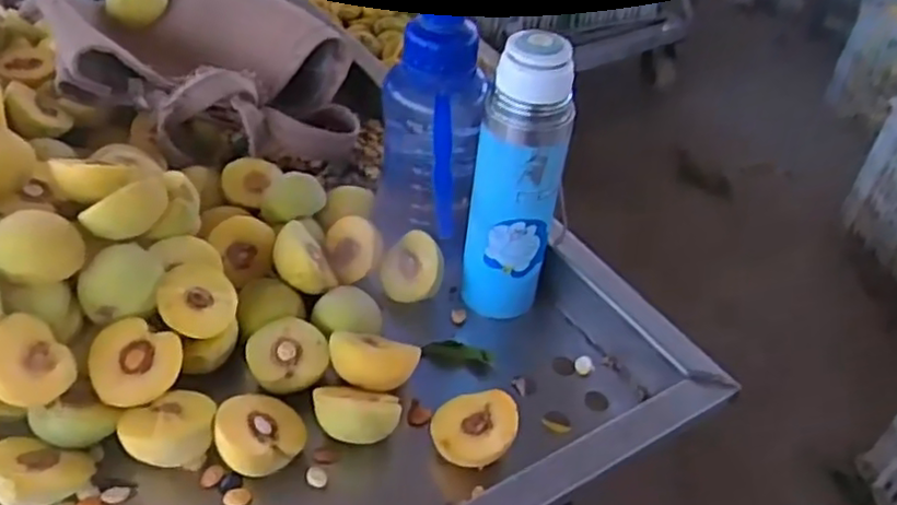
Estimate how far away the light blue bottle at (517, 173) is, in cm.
58.1
